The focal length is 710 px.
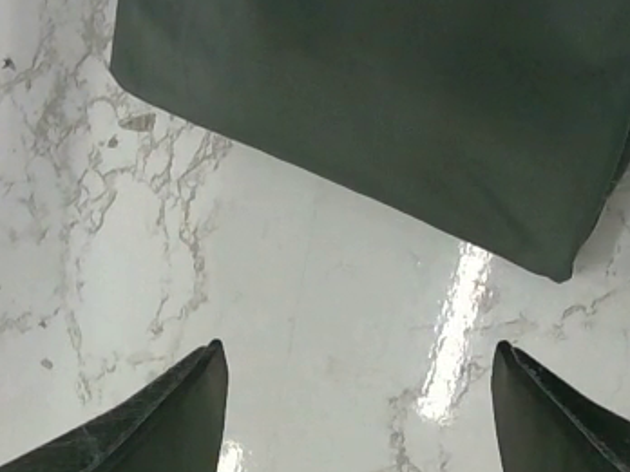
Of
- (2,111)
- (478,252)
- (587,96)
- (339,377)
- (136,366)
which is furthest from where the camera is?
(2,111)

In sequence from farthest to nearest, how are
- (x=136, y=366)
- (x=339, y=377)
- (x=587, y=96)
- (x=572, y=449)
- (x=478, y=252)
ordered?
(x=136, y=366) → (x=339, y=377) → (x=478, y=252) → (x=587, y=96) → (x=572, y=449)

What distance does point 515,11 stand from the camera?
0.231 meters

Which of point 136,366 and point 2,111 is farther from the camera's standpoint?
point 2,111

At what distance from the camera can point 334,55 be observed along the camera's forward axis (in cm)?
26.9

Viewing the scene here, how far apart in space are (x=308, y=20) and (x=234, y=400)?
7.13 inches

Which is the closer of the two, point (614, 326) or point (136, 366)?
point (614, 326)

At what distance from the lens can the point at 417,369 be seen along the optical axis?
0.930ft

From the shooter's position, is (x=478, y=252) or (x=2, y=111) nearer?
(x=478, y=252)

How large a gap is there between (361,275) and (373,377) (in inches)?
1.71

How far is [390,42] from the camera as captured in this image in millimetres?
255

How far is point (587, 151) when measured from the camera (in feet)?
0.742

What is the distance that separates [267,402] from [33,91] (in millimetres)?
217

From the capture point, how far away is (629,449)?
0.286ft

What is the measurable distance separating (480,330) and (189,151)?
0.162 m

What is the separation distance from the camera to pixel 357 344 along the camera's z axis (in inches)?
11.76

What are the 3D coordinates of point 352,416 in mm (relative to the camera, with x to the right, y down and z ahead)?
(16, 79, 305)

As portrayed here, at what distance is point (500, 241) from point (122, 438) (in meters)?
0.178

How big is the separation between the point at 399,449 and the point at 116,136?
209mm

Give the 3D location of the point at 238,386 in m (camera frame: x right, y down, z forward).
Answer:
(-0.037, 0.073, 0.342)

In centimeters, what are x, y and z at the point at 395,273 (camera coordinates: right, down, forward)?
(3.3, 1.5, 28.4)

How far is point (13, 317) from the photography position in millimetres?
444

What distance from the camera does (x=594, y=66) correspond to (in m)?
0.221
